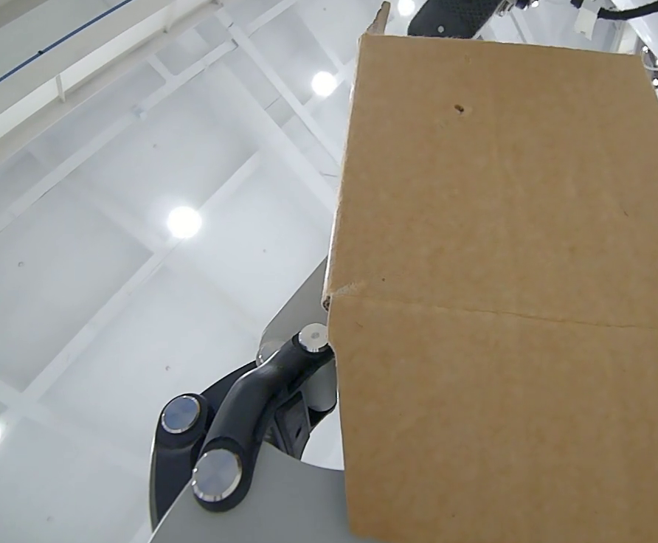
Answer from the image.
The distance between the lens and the carton panel seen at (529, 299) is 6 centimeters.
In this image, the depth of the spot at (312, 60) is roughly 455 centimeters.
Given the spot at (401, 318) and the spot at (282, 7), the farther one from the lens is the spot at (282, 7).
Taking depth into account, the carton panel seen at (529, 299) and the spot at (282, 7) are 553 centimeters apart.
The segment joining the spot at (184, 146) and the spot at (401, 318) has a length of 478 centimeters.
Of the two, the spot at (419, 293) and the spot at (184, 146), the one nearest the camera is the spot at (419, 293).
The z-distance from the camera to the spot at (319, 201) is 476 centimeters.
